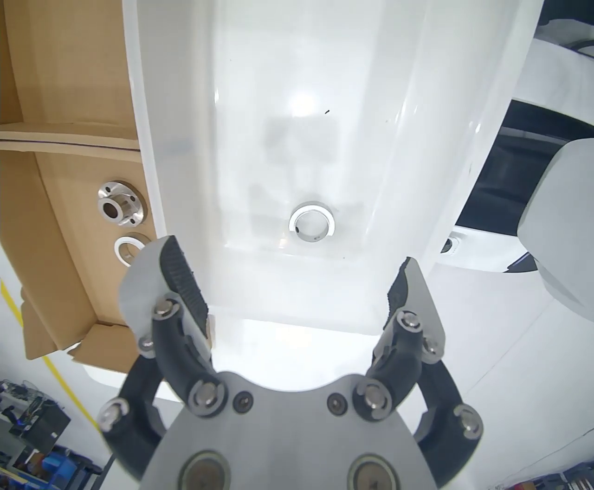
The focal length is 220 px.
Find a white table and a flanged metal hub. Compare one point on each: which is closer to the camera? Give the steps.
White table: pixel (285, 354), depth ≈ 37.6 cm
Flanged metal hub: pixel (119, 202), depth ≈ 23.7 cm
Compare the depths: 23.7 < 37.6
Closer: flanged metal hub
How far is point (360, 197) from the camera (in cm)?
23.3
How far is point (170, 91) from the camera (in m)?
0.146
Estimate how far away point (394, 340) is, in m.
0.080
